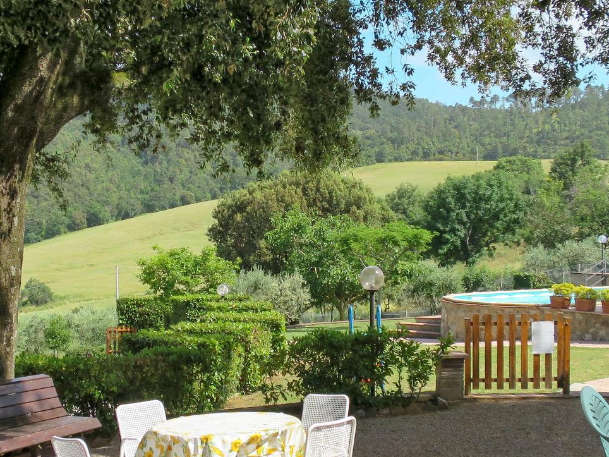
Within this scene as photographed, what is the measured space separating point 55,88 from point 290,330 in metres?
23.5

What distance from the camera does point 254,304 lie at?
847 inches

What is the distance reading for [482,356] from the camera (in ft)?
59.7

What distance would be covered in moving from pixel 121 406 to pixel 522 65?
6.92 metres

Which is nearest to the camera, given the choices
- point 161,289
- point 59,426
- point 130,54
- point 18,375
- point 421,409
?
point 130,54

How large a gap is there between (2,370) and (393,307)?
3366cm

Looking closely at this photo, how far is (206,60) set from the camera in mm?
6690

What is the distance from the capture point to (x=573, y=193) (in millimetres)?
65443

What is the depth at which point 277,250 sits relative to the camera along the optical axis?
42.5 meters

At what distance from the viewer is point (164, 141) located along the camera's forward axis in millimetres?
11851

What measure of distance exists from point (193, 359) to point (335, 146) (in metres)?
3.16

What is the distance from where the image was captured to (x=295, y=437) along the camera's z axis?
238 inches

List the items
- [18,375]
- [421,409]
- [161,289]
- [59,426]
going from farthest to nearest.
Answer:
[161,289]
[421,409]
[18,375]
[59,426]

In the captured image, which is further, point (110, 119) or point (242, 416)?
point (110, 119)

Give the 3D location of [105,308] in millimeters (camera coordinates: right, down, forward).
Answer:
(-7952, 3185, 34222)

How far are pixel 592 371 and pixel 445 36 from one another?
7516 mm

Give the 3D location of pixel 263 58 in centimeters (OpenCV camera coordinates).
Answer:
(-34, -139, 701)

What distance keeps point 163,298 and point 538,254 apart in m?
25.8

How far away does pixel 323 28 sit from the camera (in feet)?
32.8

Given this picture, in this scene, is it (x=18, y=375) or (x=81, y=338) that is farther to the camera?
(x=81, y=338)

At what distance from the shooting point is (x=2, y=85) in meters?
8.10

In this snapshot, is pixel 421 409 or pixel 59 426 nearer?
pixel 59 426

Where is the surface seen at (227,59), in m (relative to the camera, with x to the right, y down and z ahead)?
(-0.60, -1.30, 6.62)
